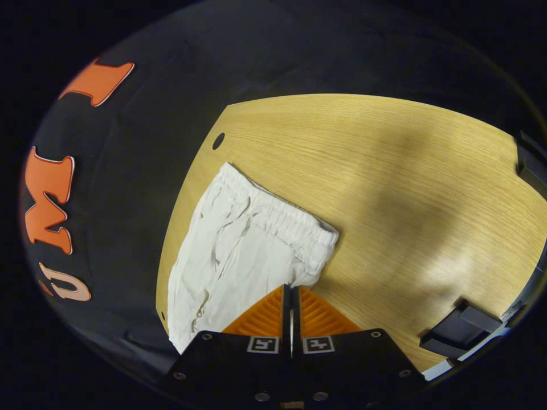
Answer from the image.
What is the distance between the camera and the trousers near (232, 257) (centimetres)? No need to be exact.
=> The camera is 24 centimetres from the trousers near (232, 257).
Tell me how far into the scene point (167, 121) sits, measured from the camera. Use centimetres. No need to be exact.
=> Its depth is about 42 centimetres.
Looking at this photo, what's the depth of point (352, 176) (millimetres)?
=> Point (352, 176) sits about 167 millimetres away.
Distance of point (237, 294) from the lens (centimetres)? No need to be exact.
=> That's 22 centimetres.
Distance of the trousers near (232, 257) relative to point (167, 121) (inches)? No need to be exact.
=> About 19 inches.
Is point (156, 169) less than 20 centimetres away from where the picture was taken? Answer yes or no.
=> No
